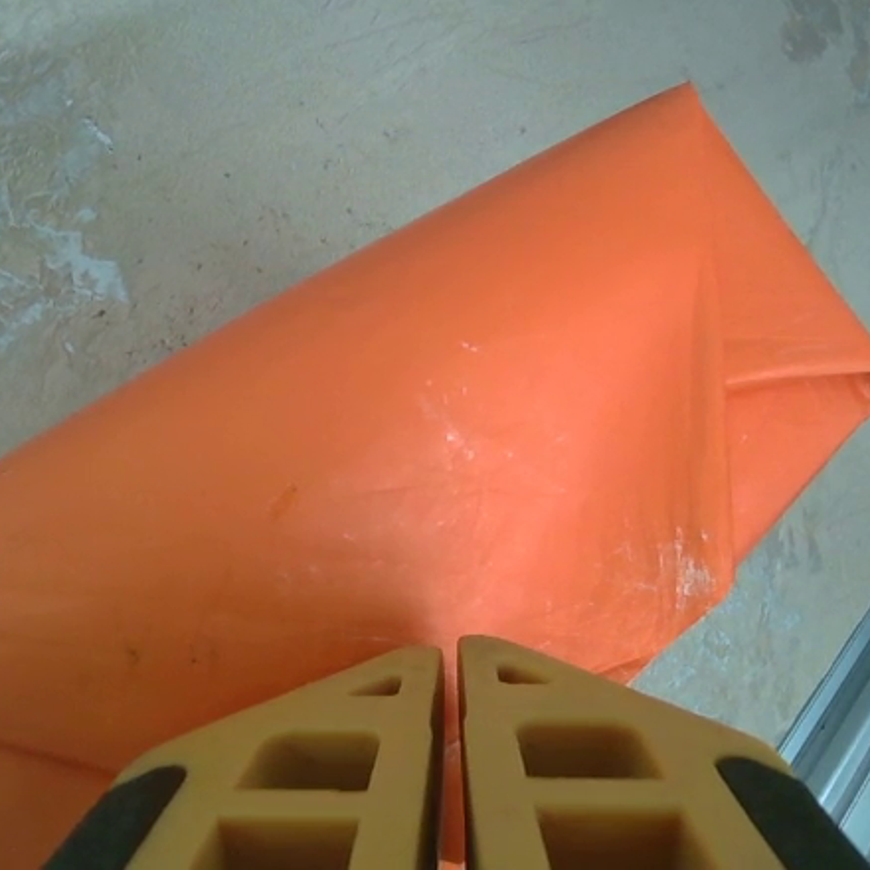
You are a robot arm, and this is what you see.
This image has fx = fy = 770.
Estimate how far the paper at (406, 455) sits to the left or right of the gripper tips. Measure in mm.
left by 5 mm
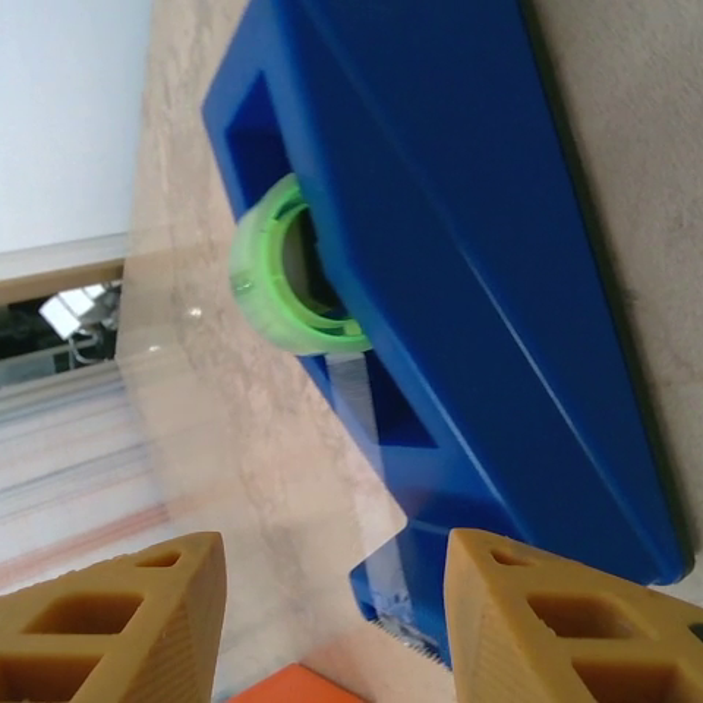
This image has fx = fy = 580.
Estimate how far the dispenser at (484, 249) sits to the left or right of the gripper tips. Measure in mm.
right by 30 mm
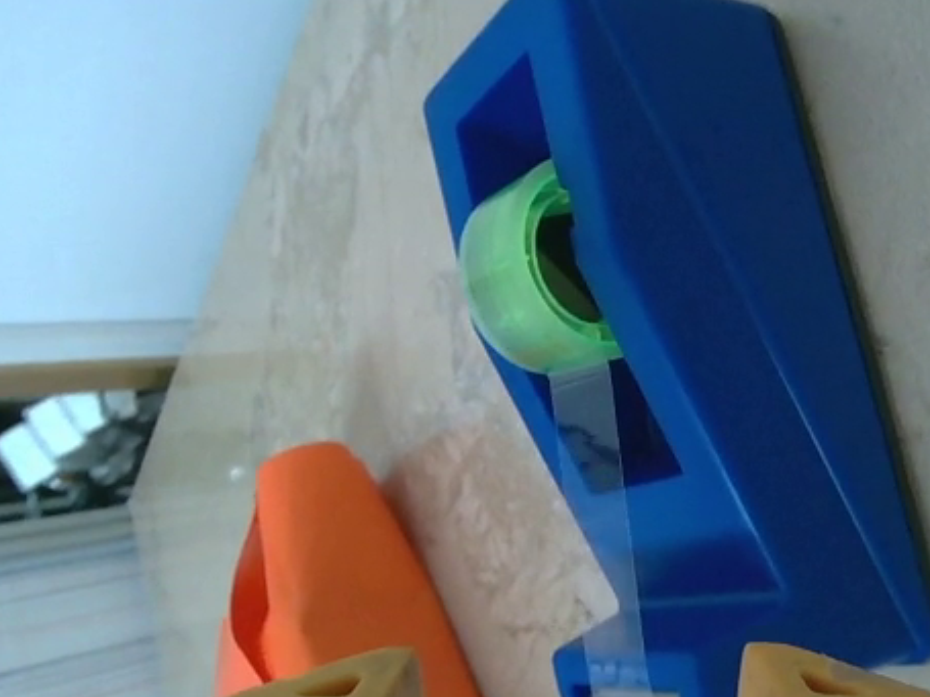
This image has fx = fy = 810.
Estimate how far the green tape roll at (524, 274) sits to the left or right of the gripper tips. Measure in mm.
left by 11 mm
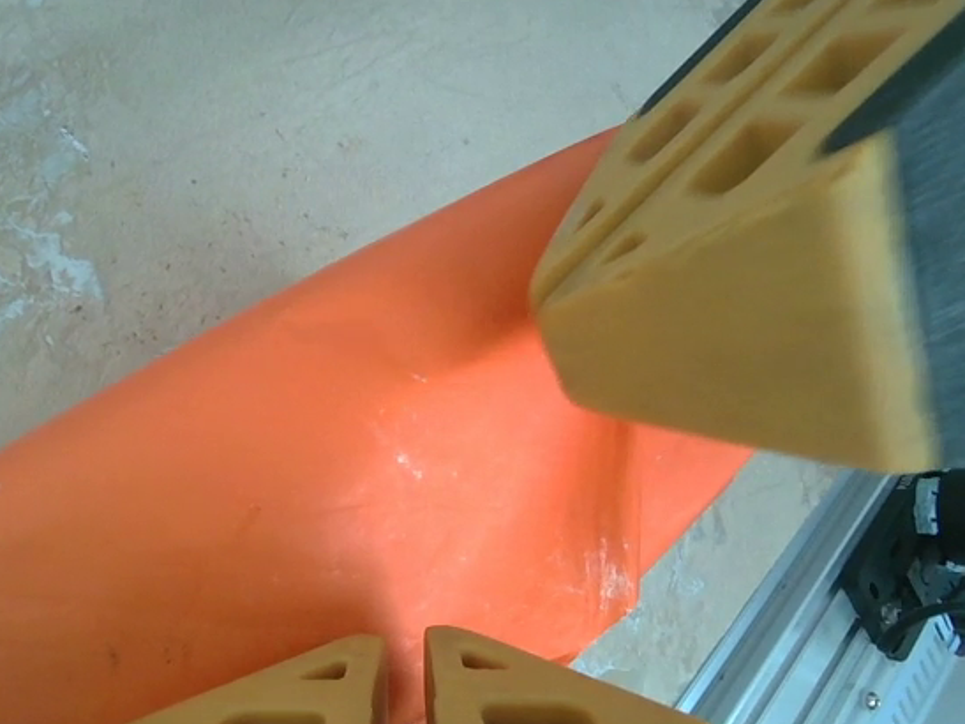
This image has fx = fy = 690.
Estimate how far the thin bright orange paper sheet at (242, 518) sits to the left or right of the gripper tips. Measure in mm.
left by 19 mm
